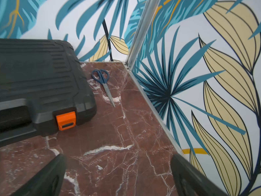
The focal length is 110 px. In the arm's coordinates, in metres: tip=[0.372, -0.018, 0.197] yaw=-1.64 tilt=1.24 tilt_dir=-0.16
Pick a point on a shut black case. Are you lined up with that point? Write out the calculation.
Shut black case: at (15, 76)
Going straight down, the gripper lands at: (95, 188)
Offset right in the image ≈ -0.208 m
Offset up in the image ≈ 0.163 m
Image right, in the arm's axes = (cos(yaw), sin(yaw)) = (cos(-1.64), sin(-1.64)) = (-0.069, -0.998)
Image up, in the arm's axes = (-sin(yaw), cos(yaw)) = (0.998, -0.069)
Move = offset right * image right + offset up * image up = -0.208 * (-0.069, -0.998) + 0.163 * (0.998, -0.069) = (0.177, 0.196) m
Target = tip + move = (0.372, -0.018) + (0.177, 0.196) = (0.549, 0.178) m
Length of the move = sqrt(0.177^2 + 0.196^2) = 0.264 m
Lined up (within 0.02 m)? 0.264 >= 0.02, so no
